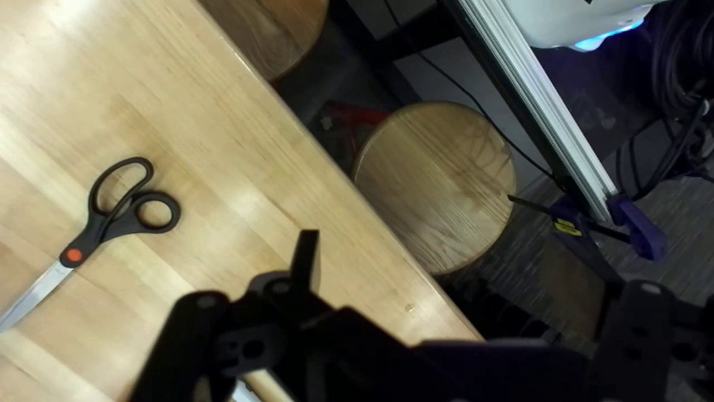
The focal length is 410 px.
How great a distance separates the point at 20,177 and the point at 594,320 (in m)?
0.413

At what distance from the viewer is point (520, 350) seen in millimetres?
93

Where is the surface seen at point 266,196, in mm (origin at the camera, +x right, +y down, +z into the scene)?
(-84, -5, 379)

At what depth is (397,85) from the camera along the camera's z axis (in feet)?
4.566

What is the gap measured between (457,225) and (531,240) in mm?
1138

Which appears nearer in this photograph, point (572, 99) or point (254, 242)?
point (254, 242)

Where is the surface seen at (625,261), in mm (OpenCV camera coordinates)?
(1211, 271, 1847)

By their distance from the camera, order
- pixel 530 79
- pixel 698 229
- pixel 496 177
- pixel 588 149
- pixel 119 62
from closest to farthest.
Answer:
1. pixel 119 62
2. pixel 530 79
3. pixel 588 149
4. pixel 496 177
5. pixel 698 229

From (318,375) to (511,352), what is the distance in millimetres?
44

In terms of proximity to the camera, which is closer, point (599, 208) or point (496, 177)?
point (599, 208)

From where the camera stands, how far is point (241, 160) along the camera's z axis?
368 mm

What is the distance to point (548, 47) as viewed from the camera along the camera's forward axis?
0.442 m

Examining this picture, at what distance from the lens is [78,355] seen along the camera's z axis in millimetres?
376

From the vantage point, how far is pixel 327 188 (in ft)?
1.277

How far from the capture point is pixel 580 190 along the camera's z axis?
0.501 metres

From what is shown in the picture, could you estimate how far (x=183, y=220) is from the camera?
1.211 feet

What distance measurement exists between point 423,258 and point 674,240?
1.670 meters

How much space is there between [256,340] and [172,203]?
11.10 inches

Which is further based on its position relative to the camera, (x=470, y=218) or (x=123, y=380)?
(x=470, y=218)

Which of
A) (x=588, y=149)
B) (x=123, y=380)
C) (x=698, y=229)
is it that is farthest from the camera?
(x=698, y=229)

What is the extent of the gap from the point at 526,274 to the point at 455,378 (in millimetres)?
1919

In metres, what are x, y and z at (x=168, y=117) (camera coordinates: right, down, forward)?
(-0.161, -0.072, 0.349)

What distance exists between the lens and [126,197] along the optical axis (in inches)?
13.62
